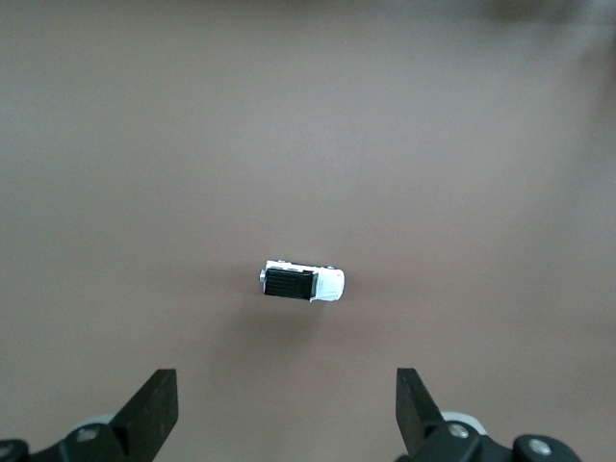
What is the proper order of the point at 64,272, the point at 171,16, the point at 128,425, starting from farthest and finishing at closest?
the point at 64,272
the point at 171,16
the point at 128,425

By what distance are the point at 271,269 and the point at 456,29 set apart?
0.468 m

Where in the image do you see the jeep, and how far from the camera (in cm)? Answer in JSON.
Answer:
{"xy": [303, 282], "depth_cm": 56.4}

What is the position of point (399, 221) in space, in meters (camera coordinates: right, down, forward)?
(0.144, -0.022, 0.603)

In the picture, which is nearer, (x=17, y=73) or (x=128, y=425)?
(x=128, y=425)

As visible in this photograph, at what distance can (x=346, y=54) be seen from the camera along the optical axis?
1.896 ft

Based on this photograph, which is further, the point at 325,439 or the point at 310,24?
the point at 325,439

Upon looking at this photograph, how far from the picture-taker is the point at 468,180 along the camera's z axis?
1.957 ft

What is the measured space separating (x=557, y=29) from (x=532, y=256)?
358 mm

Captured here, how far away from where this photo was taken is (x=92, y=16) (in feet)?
1.879

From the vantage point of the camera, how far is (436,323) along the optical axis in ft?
2.027

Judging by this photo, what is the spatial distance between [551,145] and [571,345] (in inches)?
13.14

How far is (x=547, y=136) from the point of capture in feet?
1.937

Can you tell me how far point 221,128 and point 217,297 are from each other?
0.897 ft

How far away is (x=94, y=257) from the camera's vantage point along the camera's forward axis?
0.608 meters

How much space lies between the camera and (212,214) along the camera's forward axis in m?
0.601

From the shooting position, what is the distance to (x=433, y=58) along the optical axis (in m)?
0.579

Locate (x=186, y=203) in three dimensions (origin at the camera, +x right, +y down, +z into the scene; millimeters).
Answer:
(-201, -51, 599)
